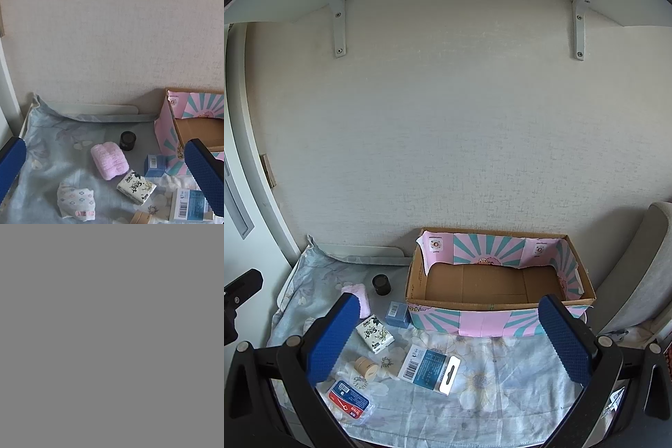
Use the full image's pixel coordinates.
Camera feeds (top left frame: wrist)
Estimate depth: the tan round tin @ 141,219. (in inches) Leave out the unit. -> 12
How far is the small blue box @ 155,165 from me, looking through this camera (inches)? Leave out the unit. -> 15
